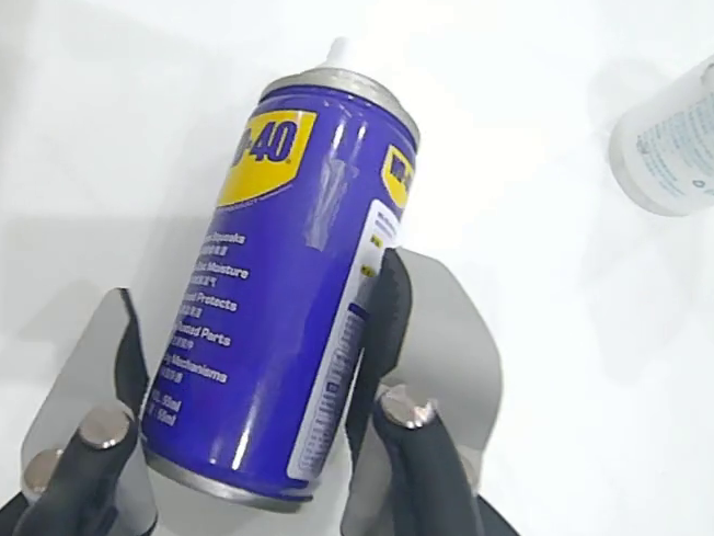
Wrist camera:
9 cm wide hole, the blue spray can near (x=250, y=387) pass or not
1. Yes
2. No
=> 1
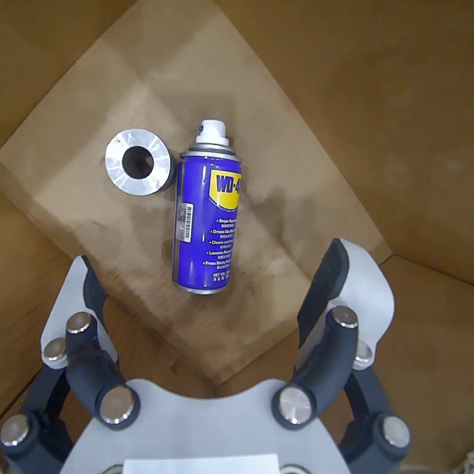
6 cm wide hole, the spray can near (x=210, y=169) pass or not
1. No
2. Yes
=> 2
